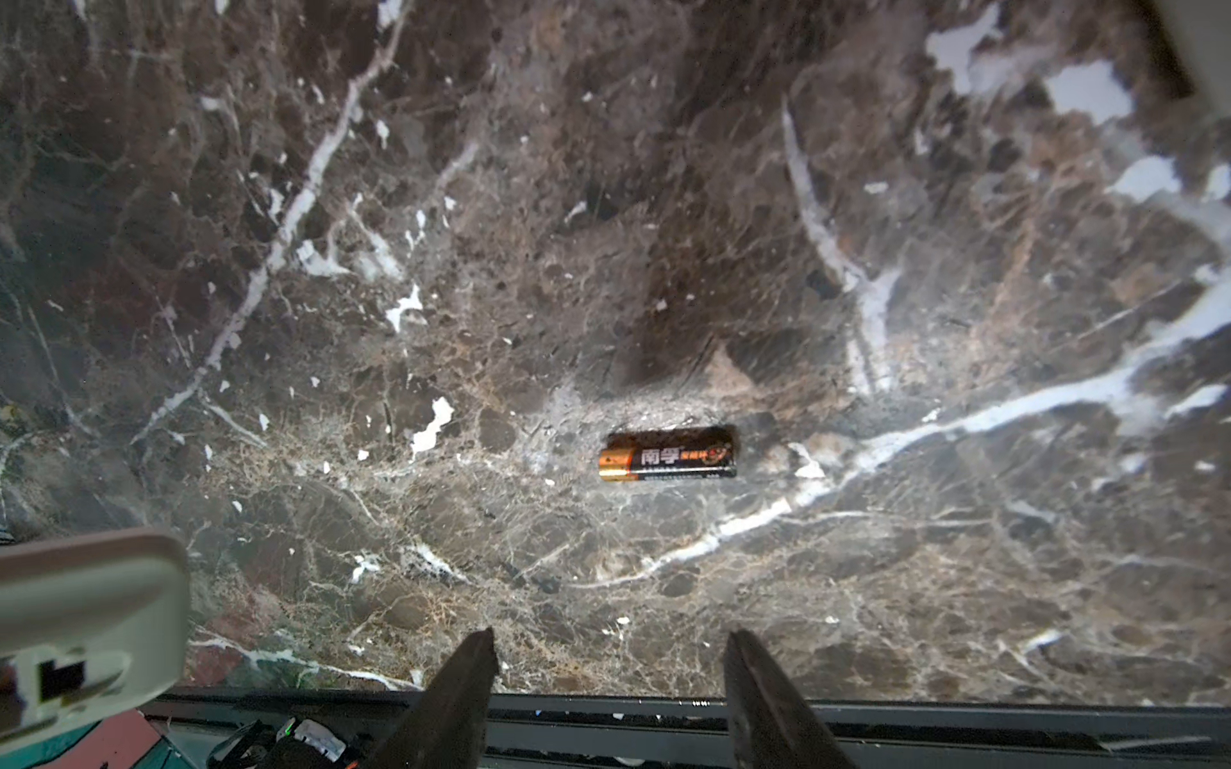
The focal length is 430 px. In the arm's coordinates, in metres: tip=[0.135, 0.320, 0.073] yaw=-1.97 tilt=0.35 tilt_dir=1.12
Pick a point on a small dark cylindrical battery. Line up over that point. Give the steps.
Small dark cylindrical battery: at (673, 452)
Spot straight below the gripper: (666, 480)
Gap right in the picture: about 0.003 m
Gap up in the picture: about 0.015 m
Picture right, in the arm's axes = (cos(yaw), sin(yaw)) = (cos(-1.97), sin(-1.97)) = (-0.389, -0.921)
Picture up, in the arm's axes = (-sin(yaw), cos(yaw)) = (0.921, -0.389)
Move = gap right * picture right + gap up * picture up = 0.003 * (-0.389, -0.921) + 0.015 * (0.921, -0.389) = (0.013, -0.009) m
New position = tip + move = (0.135, 0.320) + (0.013, -0.009) = (0.148, 0.311) m
Length of the move = sqrt(0.013^2 + (-0.009)^2) = 0.016 m
Lined up to begin with (within 0.02 m)? 0.016 < 0.02, so yes
